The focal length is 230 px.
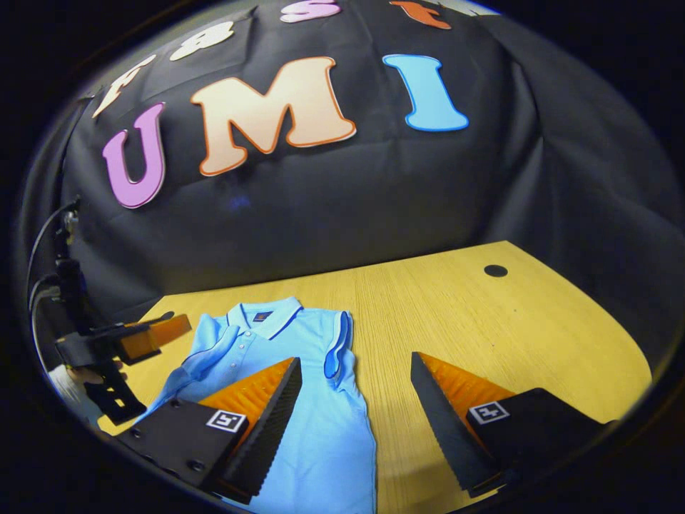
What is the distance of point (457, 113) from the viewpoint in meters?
0.39

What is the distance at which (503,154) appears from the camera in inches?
17.52

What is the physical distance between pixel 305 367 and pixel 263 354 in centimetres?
8.1

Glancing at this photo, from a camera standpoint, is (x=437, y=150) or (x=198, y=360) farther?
(x=437, y=150)

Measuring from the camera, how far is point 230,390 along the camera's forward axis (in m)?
0.09

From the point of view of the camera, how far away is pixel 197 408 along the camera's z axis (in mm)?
61

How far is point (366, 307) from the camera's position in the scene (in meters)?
0.40

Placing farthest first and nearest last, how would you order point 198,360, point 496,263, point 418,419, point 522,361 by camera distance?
point 496,263, point 198,360, point 522,361, point 418,419

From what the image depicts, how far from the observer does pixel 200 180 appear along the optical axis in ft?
1.40

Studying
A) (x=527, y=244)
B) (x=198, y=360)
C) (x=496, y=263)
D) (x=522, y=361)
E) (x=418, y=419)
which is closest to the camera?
(x=418, y=419)

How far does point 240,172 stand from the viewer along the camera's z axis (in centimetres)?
43.0

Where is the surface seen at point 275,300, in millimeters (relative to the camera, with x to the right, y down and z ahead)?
(-141, 104, 459)

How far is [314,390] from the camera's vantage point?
0.807 feet

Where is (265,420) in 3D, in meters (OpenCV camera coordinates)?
(-0.033, 0.077, 0.068)

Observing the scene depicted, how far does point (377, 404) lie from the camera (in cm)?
21.3

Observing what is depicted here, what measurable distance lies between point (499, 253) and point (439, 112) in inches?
16.44

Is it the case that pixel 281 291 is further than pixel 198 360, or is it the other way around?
pixel 281 291

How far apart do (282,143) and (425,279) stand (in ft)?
1.44

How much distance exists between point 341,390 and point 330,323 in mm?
150

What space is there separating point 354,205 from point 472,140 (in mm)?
356

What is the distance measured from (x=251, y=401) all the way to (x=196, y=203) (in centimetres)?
53.5

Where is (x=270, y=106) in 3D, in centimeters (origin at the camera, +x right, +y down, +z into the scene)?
(-16.0, -36.6, 37.0)

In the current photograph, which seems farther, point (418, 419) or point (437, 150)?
point (437, 150)
